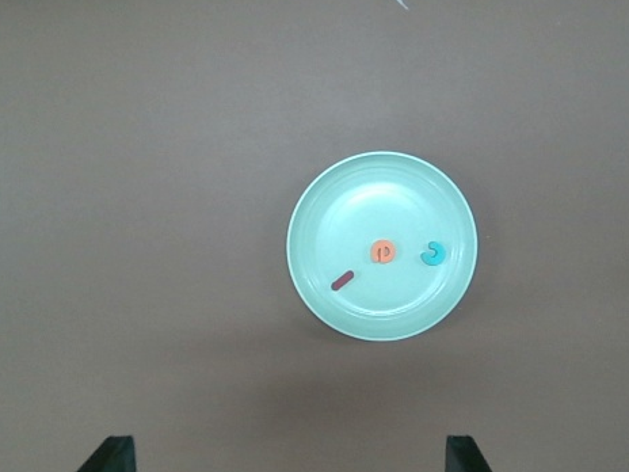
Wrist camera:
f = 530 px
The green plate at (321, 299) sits 55.7 cm from the camera.
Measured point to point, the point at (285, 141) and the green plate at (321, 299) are 17.2 cm apart.
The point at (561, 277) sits 56.4 cm from the camera.
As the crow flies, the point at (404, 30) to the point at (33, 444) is 61.5 cm.
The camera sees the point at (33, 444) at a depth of 59.3 cm.
